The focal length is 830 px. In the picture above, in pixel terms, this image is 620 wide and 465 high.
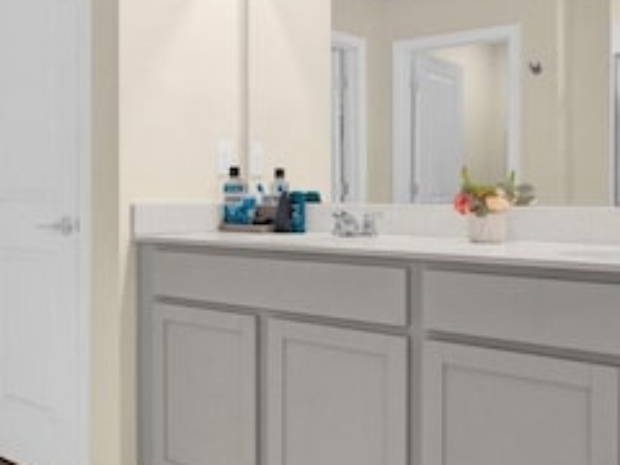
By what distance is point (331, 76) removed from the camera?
292cm

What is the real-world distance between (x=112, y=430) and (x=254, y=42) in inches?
59.0

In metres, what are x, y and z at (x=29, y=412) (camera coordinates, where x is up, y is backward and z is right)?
(-0.68, -3.07, -1.07)

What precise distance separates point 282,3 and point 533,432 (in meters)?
1.76

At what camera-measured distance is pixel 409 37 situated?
280cm

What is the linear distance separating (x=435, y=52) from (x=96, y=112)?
1.13 m

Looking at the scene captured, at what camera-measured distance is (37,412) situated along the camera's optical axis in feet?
9.96

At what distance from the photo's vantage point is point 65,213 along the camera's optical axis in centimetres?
288

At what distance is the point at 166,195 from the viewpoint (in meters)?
2.85

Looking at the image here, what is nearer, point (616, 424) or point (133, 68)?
point (616, 424)

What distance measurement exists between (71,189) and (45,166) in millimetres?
183

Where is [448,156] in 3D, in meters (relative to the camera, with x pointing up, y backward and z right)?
(0.25, -2.72, 0.42)

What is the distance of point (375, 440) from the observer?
225 cm

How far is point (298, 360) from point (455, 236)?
669 mm

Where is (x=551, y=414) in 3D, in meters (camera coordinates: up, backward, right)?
(-0.39, -1.97, 0.51)

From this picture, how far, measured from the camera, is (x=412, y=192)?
2811 mm

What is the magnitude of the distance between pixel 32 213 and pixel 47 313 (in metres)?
0.38

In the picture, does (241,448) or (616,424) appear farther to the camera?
(241,448)

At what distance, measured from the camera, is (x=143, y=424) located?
110 inches

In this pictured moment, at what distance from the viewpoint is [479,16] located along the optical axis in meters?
2.65
